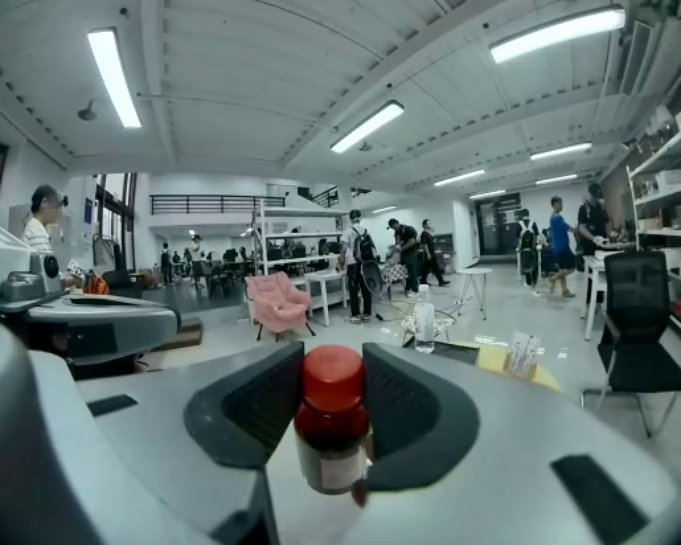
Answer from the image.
The spot at pixel (x=426, y=125) vs the spot at pixel (x=169, y=140): is the first one nearer the camera? Yes or no?
Answer: No.
What distance is the spot at pixel (x=232, y=316) from the camera at? A rough figure will do.
Answer: 3.4 meters.
Next, the distance between the spot at pixel (x=467, y=296) and the spot at pixel (x=426, y=125). A rough figure will do.
Answer: 3.1 meters.
nearer the camera? the spot at pixel (x=467, y=296) or the spot at pixel (x=397, y=72)
Answer: The spot at pixel (x=397, y=72).
Could you work out the distance between the spot at pixel (x=206, y=299) and the spot at pixel (x=225, y=119)? A rough figure will do.
Answer: 3.5 meters.
Distance, the spot at pixel (x=397, y=72) to the spot at pixel (x=169, y=140)? A rough figure will do.
Answer: 3.0 meters.
How far into the scene is the spot at pixel (x=225, y=119), counting from the camera? A rough figure will do.
Answer: 1.9 meters.
What's the depth to the spot at pixel (x=206, y=299)? A rough figure will do.
Answer: 3.8 meters.
